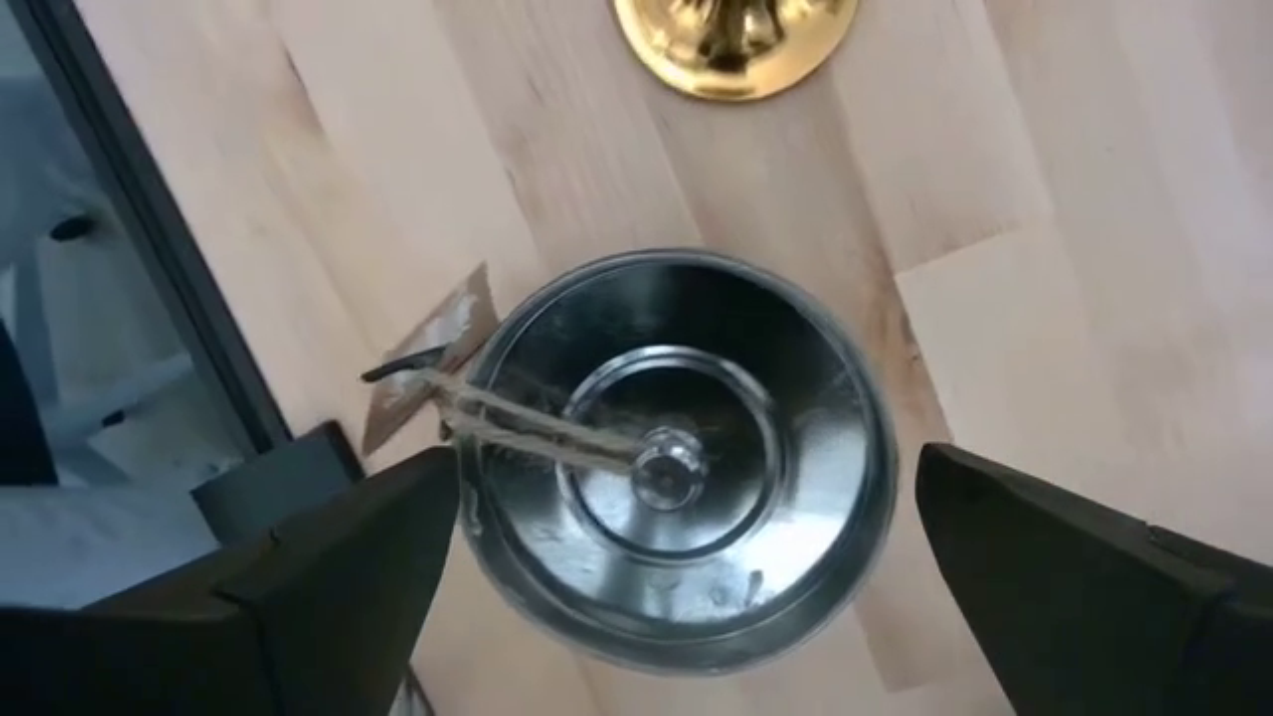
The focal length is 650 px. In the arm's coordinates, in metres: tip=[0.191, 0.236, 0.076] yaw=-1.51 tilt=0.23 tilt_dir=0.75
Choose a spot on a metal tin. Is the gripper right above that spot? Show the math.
Metal tin: pixel (683, 563)
Spot straight below the gripper: (709, 375)
Gap right in the image ≈ -0.002 m
Gap up in the image ≈ -0.019 m
Image right, in the arm's axes = (cos(yaw), sin(yaw)) = (cos(-1.51), sin(-1.51)) = (0.061, -0.998)
Image up, in the arm's axes = (-sin(yaw), cos(yaw)) = (0.998, 0.061)
Move = gap right × image right + gap up × image up = -0.002 × (0.061, -0.998) + (-0.019) × (0.998, 0.061) = (-0.019, 0.001) m
Target = tip + move = (0.191, 0.236) + (-0.019, 0.001) = (0.172, 0.237) m
Length of the move = √((-0.019)² + 0.001²) = 0.019 m
Lined up (within 0.02 m)? 0.019 < 0.02, so yes
